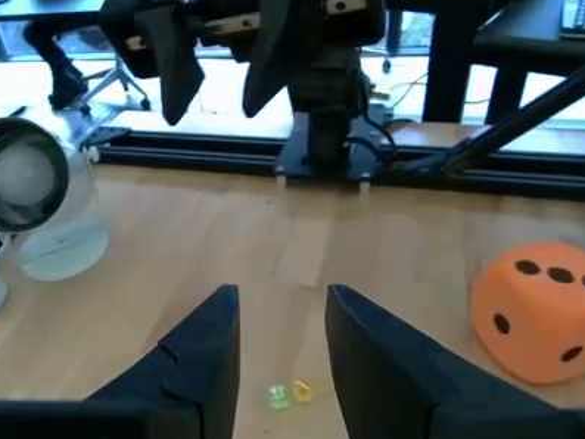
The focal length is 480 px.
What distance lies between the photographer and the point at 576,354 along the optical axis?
0.373 meters

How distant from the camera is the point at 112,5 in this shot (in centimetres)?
31.2

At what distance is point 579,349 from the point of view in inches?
14.67

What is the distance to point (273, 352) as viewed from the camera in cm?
42.9

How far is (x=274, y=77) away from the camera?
0.286 meters

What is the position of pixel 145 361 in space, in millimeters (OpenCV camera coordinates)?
(-22, 21, 68)

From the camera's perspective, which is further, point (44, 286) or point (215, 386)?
point (44, 286)

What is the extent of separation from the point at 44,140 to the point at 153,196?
0.591ft

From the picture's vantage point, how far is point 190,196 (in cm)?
62.5

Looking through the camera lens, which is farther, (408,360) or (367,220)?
(367,220)

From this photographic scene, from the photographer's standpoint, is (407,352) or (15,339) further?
(15,339)

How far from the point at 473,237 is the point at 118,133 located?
0.528 m

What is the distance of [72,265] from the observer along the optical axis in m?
0.514

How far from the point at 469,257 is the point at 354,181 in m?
0.163

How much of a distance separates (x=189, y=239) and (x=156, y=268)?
57 mm

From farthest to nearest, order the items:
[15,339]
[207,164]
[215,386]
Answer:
[207,164], [15,339], [215,386]

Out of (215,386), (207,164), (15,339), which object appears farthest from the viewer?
(207,164)

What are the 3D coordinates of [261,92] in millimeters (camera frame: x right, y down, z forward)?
(-19, -74, 279)

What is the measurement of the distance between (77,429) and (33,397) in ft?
1.416

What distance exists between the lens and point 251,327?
0.451 m

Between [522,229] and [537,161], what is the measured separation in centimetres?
11.3

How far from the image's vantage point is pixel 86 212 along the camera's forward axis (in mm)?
597

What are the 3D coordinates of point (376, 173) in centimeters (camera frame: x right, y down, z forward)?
(10.2, -5.8, 61.6)
